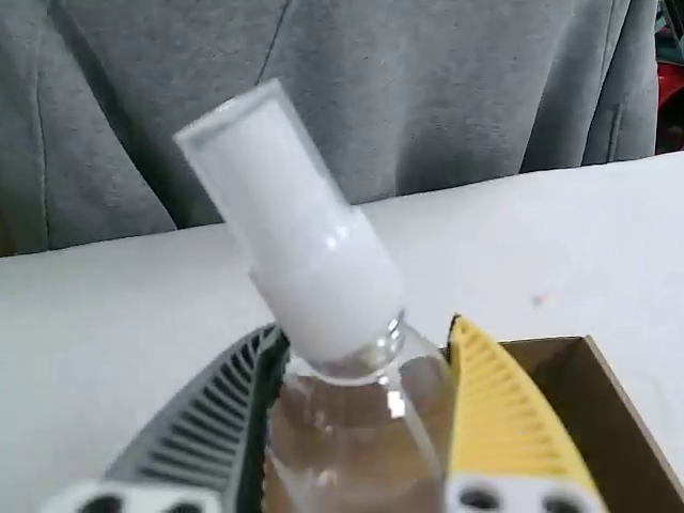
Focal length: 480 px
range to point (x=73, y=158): 0.36 m.
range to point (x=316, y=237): 0.10 m.
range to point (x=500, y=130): 0.43 m.
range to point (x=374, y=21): 0.35 m.
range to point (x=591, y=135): 0.49 m.
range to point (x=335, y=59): 0.35 m.
